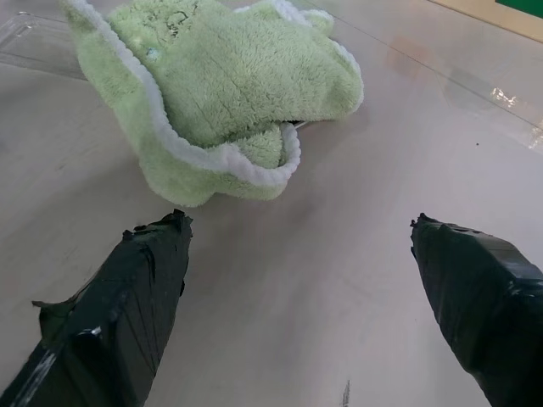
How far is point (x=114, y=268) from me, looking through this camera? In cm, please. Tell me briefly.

Point (x=114, y=268) is at a depth of 7 cm.

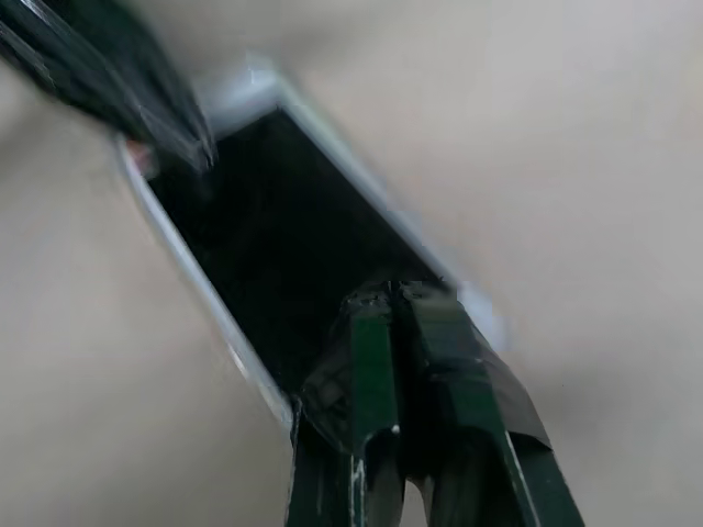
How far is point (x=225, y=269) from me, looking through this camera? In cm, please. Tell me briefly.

Point (x=225, y=269) is at a depth of 12 cm.

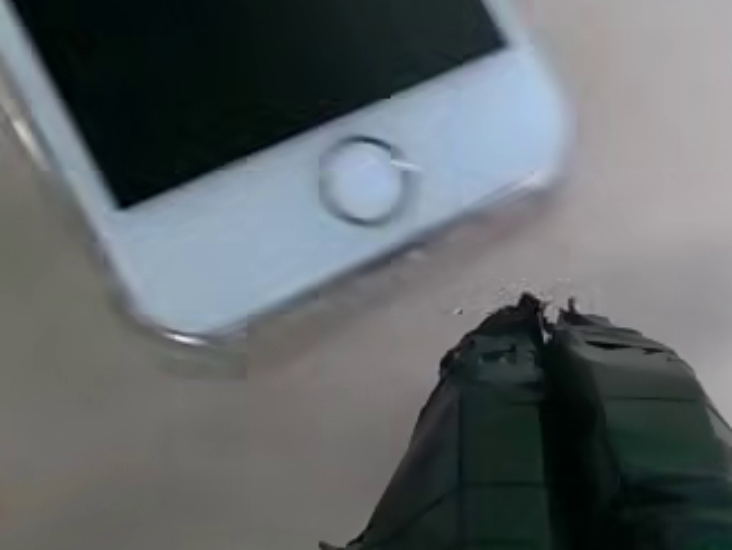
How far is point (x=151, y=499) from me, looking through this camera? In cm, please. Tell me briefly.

Point (x=151, y=499) is at a depth of 10 cm.

